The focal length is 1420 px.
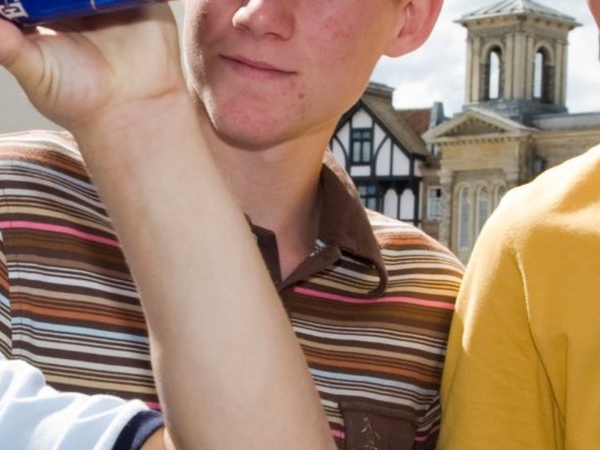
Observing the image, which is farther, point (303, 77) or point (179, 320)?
point (303, 77)

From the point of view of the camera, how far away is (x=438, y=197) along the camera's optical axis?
239 feet

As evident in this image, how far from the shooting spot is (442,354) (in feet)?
8.12

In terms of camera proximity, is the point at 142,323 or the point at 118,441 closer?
the point at 118,441

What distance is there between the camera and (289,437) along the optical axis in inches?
67.0

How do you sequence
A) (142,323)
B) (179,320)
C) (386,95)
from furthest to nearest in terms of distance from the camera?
(386,95) > (142,323) > (179,320)

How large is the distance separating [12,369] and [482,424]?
79 centimetres

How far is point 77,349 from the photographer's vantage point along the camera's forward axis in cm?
217

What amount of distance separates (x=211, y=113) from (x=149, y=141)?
2.25ft

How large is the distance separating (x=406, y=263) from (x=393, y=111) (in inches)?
1991

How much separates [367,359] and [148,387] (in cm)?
39

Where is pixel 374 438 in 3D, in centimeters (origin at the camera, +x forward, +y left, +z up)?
(234, -12, -35)

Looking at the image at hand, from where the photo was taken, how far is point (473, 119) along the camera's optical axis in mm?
73543

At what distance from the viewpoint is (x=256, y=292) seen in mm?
1716

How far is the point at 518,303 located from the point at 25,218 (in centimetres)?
81

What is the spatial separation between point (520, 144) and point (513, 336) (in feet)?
230

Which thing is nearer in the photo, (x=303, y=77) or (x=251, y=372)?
(x=251, y=372)

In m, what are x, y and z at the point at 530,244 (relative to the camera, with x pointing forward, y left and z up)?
(2.32, -0.37, -0.03)

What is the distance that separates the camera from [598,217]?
2.31 meters

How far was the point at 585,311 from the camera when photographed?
7.32 ft

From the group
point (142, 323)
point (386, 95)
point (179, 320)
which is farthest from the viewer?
point (386, 95)

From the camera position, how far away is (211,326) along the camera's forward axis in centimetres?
169

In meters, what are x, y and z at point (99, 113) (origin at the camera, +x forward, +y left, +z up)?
(1.69, 0.24, 0.13)
